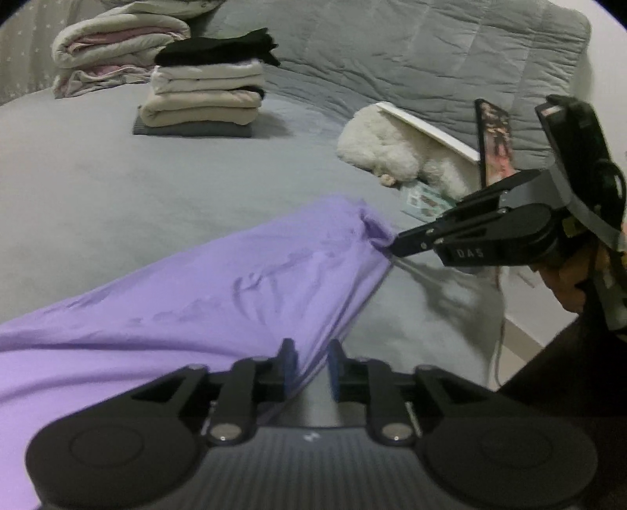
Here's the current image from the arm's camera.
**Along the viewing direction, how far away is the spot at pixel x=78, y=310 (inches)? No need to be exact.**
6

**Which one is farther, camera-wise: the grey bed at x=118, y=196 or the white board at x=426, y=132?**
white board

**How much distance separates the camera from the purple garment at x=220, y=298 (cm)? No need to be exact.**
18

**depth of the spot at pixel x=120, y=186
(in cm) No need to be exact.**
26

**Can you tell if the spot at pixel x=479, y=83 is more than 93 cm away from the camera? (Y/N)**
N

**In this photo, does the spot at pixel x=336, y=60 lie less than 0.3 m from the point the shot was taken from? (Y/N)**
N

